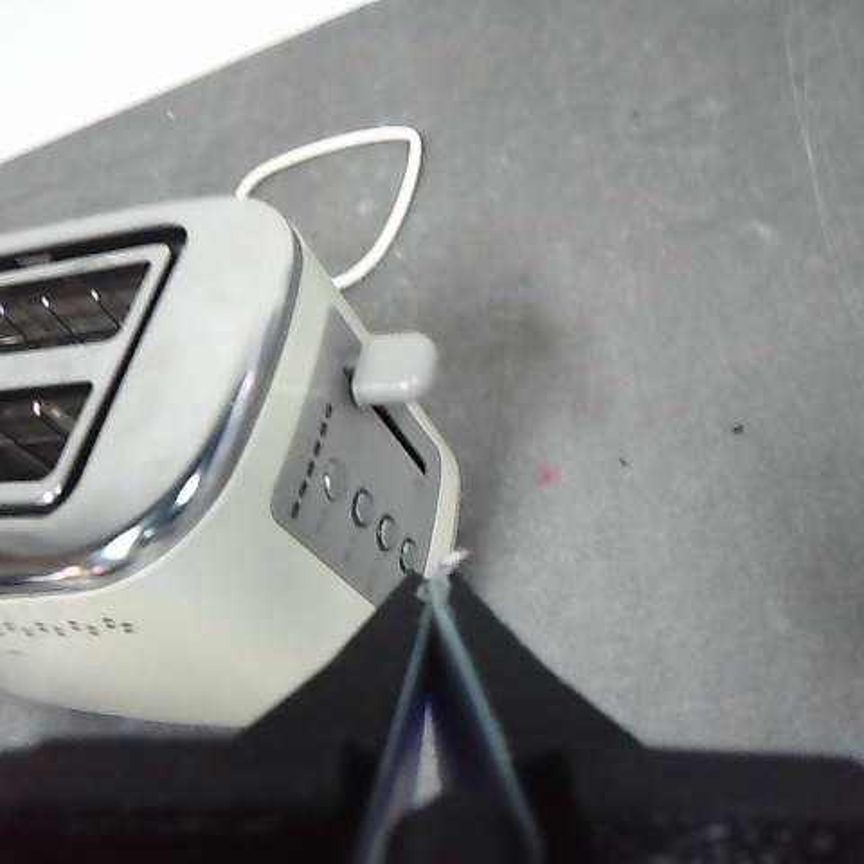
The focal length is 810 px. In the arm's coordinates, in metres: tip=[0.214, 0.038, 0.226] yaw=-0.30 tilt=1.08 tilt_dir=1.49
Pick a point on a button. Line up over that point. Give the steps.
Button: at (393, 368)
Going straight down, the gripper lands at: (662, 848)
Error right in the image ≈ -0.050 m
Error up in the image ≈ 0.129 m
Image right, in the arm's axes = (cos(yaw), sin(yaw)) = (cos(-0.30), sin(-0.30)) = (0.955, -0.296)
Image up, in the arm's axes = (-sin(yaw), cos(yaw)) = (0.296, 0.955)
Move = error right × image right + error up × image up = -0.050 × (0.955, -0.296) + 0.129 × (0.296, 0.955) = (-0.010, 0.138) m
Target = tip + move = (0.214, 0.038) + (-0.010, 0.138) = (0.204, 0.176) m
Distance to move = √((-0.010)² + 0.138²) = 0.138 m
Lined up before the move (within 0.02 m)? 0.138 ≥ 0.02, so no
